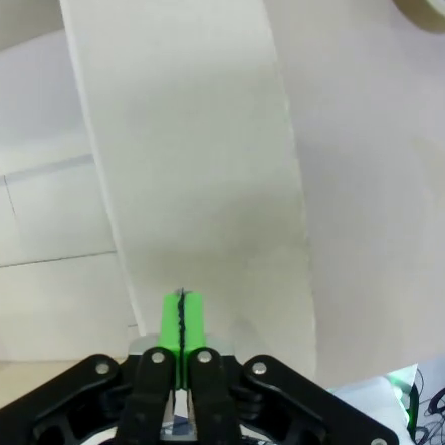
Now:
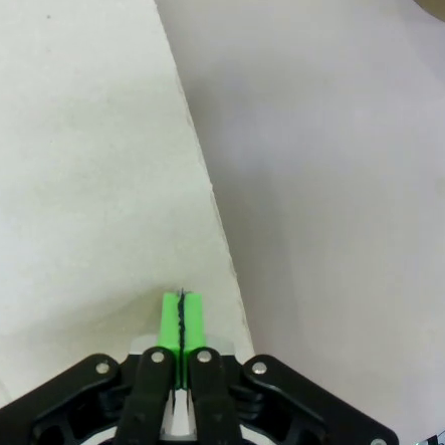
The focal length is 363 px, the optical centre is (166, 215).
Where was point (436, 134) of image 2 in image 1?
[410, 105]
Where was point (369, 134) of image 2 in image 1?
[361, 99]
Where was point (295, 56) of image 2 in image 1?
[315, 42]
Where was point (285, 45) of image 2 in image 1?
[309, 34]
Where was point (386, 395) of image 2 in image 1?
[372, 309]
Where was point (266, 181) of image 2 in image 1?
[291, 122]
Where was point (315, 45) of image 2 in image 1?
[329, 36]
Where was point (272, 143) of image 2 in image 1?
[296, 97]
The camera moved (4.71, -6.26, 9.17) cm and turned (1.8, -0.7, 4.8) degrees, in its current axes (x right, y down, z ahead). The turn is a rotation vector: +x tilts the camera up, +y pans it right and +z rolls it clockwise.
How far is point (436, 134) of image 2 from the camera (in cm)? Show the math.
In image 1: (410, 105)
Lens distortion: too large to triangulate
Depth by eye ≈ 19.8 cm
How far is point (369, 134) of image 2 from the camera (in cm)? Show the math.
In image 1: (361, 99)
Lens distortion: too large to triangulate
Depth by eye ≈ 20.3 cm
